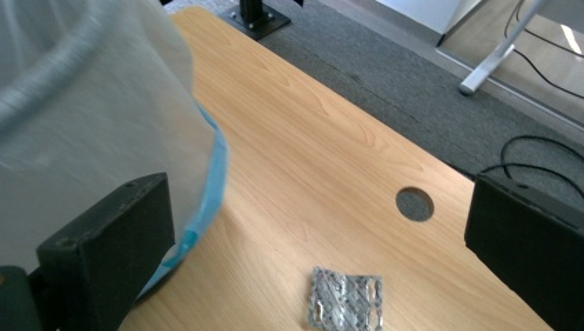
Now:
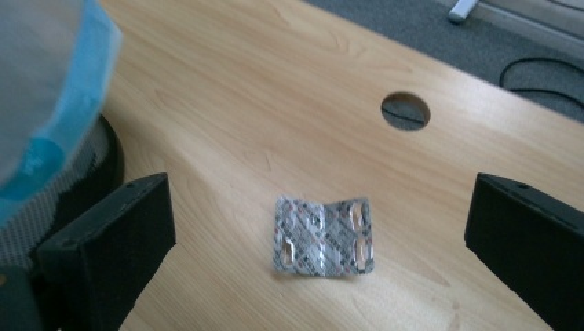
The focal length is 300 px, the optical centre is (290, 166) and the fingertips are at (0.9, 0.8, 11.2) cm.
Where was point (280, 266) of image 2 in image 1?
[312, 323]
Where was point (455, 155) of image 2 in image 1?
[450, 246]
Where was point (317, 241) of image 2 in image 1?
[339, 304]
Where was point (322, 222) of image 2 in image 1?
[344, 289]
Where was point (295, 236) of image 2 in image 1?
[324, 299]
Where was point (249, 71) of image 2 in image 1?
[295, 152]
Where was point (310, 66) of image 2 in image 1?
[343, 155]
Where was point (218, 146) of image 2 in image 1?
[267, 215]
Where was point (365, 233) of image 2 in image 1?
[377, 305]
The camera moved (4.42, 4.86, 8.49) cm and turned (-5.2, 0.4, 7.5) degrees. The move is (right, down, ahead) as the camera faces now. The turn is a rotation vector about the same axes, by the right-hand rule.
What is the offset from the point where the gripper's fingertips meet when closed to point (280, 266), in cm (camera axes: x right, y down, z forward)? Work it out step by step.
In image 1: (312, 323)
Lens distortion: small
Without the rotation = (312, 323) rotated by (5.2, -0.4, -7.5) degrees = (327, 286)
Shift in x = 327 - 280 = 47 px
Pixels from centre = 327 - 290 = 37 px
Depth = (focal length * move right - pixels from centre * move ahead) / shift = (300 * 4.42 - 37 * 8.49) / 47 = (1326 - 314.13) / 47 = 1011.87 / 47 = 21.5 cm
Right of the camera = (x - centre x) * depth / focal length = (280 - 290) * 21.5 / 300 = -0.7 cm
Down from the camera = (y - centre y) * depth / focal length = (266 - 166) * 21.5 / 300 = 7.2 cm
Offset = (right, down, depth) - fingertips = (-0.7, 7.2, 21.5) - (0.9, 0.8, 11.2) = (-1.6, 6.4, 10.3) cm
Between the fingers? no
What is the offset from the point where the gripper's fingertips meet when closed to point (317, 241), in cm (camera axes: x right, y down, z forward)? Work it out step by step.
In image 1: (339, 304)
Lens distortion: small
Without the rotation = (339, 304) rotated by (5.2, -0.4, -7.5) degrees = (350, 265)
Shift in x = 350 - 317 = 33 px
Pixels from centre = 350 - 290 = 60 px
Depth = (focal length * move right - pixels from centre * move ahead) / shift = (300 * 4.42 - 60 * 8.49) / 33 = (1326 - 509.4) / 33 = 816.6 / 33 = 24.7 cm
Right of the camera = (x - centre x) * depth / focal length = (317 - 290) * 24.7 / 300 = 2.2 cm
Down from the camera = (y - centre y) * depth / focal length = (241 - 166) * 24.7 / 300 = 6.2 cm
Offset = (right, down, depth) - fingertips = (2.2, 6.2, 24.7) - (0.9, 0.8, 11.2) = (1.3, 5.4, 13.5) cm
Between the fingers? no
